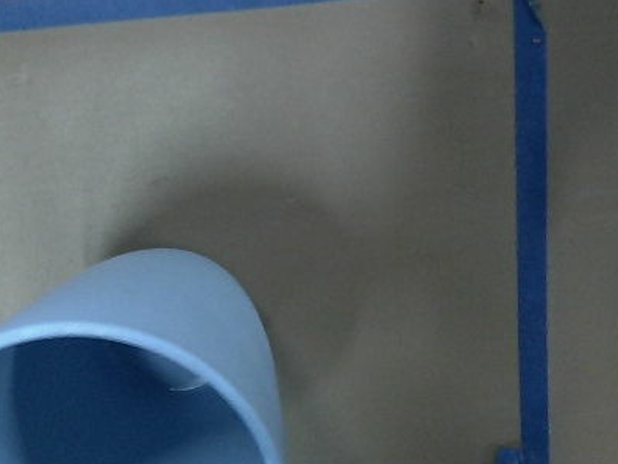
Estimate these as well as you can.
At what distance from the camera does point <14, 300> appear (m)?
About 0.239 metres
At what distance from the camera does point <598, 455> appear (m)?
About 0.255 metres
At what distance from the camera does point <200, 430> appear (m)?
About 0.229 metres
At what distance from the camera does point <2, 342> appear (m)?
About 0.137 metres
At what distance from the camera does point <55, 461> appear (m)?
About 0.197 metres
